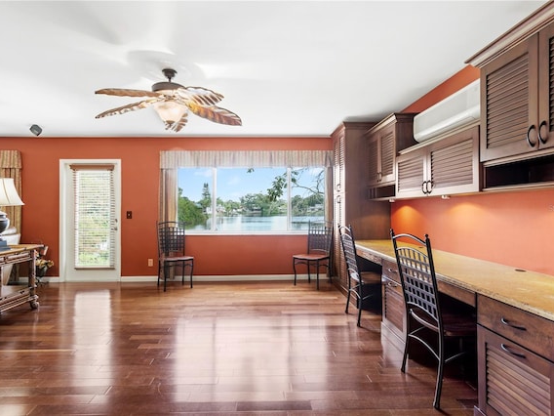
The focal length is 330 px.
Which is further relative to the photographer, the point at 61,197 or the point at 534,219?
the point at 61,197

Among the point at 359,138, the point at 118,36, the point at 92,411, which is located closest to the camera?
the point at 92,411

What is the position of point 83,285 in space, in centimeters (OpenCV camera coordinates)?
(-306, 122, 516)

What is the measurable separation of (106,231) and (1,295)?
6.84 ft

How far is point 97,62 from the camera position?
2764 mm

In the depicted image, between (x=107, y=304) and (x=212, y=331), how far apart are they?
1792mm

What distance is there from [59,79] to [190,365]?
288cm

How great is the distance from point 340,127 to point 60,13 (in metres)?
3.62

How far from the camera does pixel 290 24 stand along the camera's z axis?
2240mm

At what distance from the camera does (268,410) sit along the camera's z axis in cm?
201

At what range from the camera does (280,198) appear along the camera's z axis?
224 inches

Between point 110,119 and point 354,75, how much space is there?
3.34 m

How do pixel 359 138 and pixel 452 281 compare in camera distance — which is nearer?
pixel 452 281

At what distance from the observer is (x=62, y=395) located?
2.16 m

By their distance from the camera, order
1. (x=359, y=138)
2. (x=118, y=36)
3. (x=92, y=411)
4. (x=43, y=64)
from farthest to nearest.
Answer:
(x=359, y=138), (x=43, y=64), (x=118, y=36), (x=92, y=411)

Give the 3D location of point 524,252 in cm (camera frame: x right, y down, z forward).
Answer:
(176, 32, 238)

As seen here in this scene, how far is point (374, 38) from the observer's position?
243 centimetres

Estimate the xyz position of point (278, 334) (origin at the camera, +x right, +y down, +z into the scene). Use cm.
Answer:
(1, 121, 316)

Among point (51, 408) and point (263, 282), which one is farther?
point (263, 282)

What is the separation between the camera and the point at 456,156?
2.61 meters

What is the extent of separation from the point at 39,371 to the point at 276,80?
3124 millimetres

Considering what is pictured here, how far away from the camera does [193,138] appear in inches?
218

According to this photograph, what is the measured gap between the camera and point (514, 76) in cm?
193
